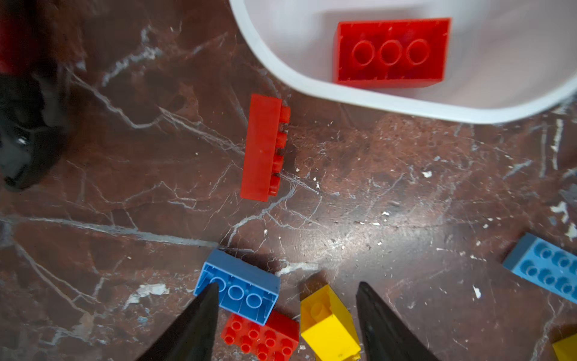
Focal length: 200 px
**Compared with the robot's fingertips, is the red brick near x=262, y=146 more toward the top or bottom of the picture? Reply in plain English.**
The red brick near x=262, y=146 is closer to the top edge than the robot's fingertips.

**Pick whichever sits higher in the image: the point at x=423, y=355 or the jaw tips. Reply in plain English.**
The jaw tips are higher in the image.

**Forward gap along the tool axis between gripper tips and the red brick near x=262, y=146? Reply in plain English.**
Along the tool axis, the red brick near x=262, y=146 sits beyond the tool tip by 6.4 cm.

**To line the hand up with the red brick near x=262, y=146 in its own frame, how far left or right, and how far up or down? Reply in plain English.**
In the gripper's own frame, pointing the fingers straight at the red brick near x=262, y=146 calls for a shift of 1.4 cm left and 4.7 cm up.

